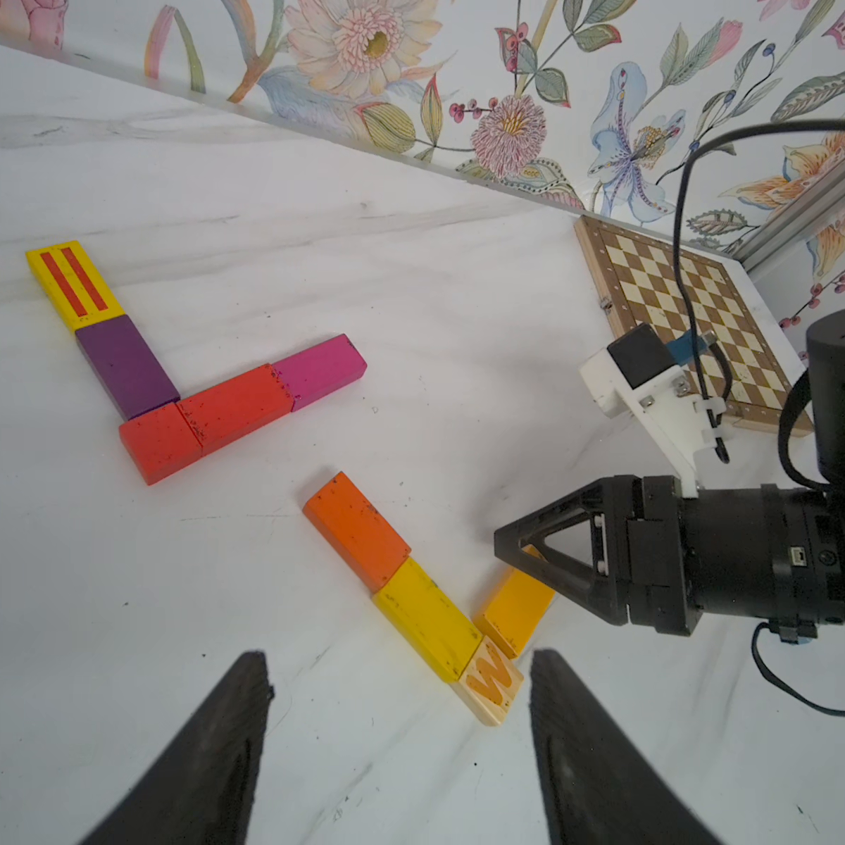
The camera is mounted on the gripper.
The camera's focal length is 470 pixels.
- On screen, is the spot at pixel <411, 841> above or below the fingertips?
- Below.
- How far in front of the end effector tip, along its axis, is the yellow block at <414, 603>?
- 12.3 cm.
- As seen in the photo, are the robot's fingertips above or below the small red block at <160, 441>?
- Below.
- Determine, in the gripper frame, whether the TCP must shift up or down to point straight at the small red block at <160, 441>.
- Down.
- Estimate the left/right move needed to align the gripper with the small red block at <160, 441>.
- Left 12.5 cm.
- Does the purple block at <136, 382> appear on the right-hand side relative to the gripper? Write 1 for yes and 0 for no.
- 0
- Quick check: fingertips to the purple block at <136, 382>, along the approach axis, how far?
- 17.4 cm.
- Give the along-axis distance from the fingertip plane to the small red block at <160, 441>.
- 15.1 cm.
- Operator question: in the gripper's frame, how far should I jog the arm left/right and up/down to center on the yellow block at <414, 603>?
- Right 0.7 cm, down 11.4 cm.
